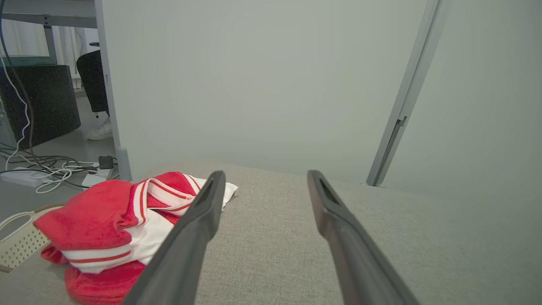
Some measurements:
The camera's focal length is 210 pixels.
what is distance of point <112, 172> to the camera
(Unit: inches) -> 41.2 in
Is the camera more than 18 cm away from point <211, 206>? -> no
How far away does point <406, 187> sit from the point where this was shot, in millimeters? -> 764 mm
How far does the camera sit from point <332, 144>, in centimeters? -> 71.9 cm
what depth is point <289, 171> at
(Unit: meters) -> 0.762 m
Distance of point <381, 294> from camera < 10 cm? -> yes
